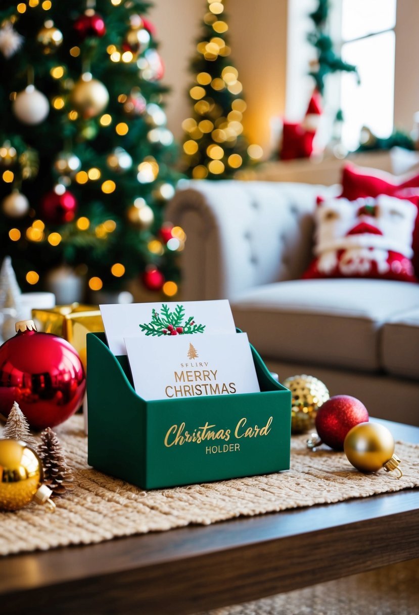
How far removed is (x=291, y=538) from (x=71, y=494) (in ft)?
0.72

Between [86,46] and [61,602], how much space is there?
284 cm

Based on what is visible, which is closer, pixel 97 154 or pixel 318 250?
pixel 318 250

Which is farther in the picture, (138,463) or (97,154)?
(97,154)

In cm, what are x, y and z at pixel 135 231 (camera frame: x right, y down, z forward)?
(-35, -36, 317)

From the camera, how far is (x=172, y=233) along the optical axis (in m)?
3.41

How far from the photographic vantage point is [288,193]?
228 centimetres

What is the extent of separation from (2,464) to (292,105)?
3670 millimetres

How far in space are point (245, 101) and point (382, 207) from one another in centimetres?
248

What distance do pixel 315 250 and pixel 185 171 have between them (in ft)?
7.14

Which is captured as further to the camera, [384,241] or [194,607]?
[384,241]

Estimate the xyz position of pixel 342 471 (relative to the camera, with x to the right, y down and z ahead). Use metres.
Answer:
(0.15, 0.18, 0.73)

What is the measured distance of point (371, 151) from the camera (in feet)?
10.2

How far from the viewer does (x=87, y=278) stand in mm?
3242

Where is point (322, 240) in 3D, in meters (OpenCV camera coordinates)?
(0.35, -0.21, 2.07)

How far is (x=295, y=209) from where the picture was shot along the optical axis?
226 centimetres

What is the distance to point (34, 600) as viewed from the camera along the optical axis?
0.43 m

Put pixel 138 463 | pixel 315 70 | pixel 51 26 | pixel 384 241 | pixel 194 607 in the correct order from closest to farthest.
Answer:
1. pixel 194 607
2. pixel 138 463
3. pixel 384 241
4. pixel 51 26
5. pixel 315 70

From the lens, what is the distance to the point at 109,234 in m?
3.11

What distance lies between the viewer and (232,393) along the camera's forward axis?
68cm

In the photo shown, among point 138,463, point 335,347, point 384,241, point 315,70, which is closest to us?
point 138,463

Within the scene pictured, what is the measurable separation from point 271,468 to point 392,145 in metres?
2.56

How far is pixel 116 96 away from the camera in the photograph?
3.13m
